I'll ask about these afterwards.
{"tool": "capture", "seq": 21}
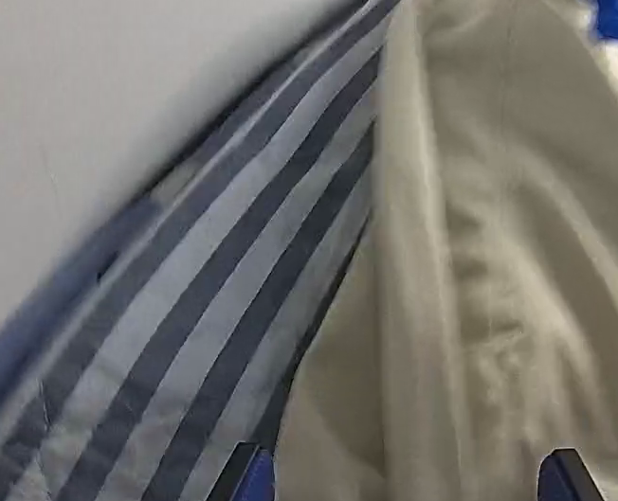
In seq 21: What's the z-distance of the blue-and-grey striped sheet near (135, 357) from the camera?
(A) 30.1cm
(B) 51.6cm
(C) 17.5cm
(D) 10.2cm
(C) 17.5cm

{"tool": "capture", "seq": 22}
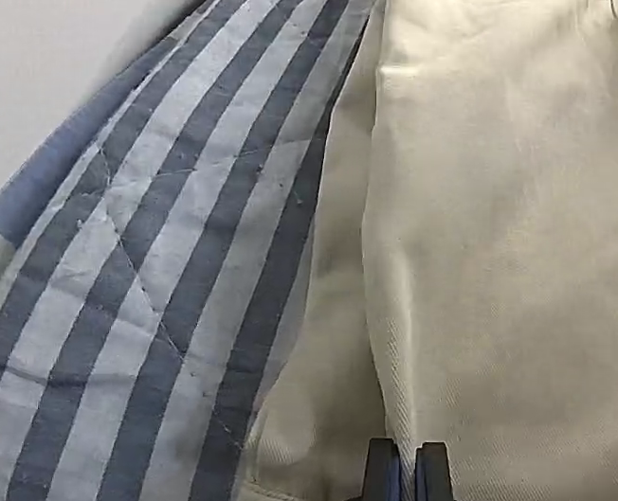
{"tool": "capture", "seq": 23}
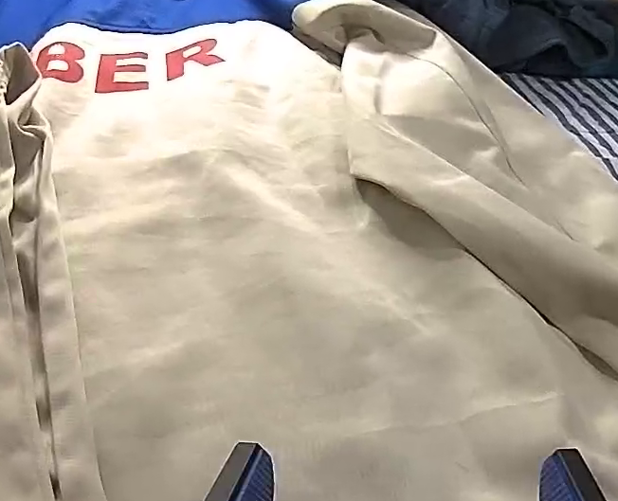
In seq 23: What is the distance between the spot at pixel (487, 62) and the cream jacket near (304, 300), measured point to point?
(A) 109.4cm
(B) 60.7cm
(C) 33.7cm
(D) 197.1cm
(C) 33.7cm

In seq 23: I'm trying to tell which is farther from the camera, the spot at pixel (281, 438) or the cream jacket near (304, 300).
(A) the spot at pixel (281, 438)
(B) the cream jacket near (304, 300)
(B) the cream jacket near (304, 300)

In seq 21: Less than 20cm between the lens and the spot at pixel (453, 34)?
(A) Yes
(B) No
(B) No

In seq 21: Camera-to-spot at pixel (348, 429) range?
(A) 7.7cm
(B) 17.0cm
(B) 17.0cm

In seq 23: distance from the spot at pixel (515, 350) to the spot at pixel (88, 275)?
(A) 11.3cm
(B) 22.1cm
(B) 22.1cm

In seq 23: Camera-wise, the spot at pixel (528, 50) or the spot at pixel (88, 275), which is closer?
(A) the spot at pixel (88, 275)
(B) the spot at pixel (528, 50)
(A) the spot at pixel (88, 275)

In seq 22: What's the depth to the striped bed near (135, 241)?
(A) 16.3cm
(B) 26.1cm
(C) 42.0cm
(A) 16.3cm

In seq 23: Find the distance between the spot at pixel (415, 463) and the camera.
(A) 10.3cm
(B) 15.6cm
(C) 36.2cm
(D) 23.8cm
(D) 23.8cm

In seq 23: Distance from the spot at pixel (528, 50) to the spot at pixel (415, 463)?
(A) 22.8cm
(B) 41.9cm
(B) 41.9cm

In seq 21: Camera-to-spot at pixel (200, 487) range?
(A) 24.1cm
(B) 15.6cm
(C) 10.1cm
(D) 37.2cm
(B) 15.6cm

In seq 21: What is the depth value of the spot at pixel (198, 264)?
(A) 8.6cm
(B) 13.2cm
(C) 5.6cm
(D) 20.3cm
(D) 20.3cm

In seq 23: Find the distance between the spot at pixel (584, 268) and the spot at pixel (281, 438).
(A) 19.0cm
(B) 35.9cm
(A) 19.0cm

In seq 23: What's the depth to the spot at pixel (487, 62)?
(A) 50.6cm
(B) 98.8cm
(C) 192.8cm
(A) 50.6cm

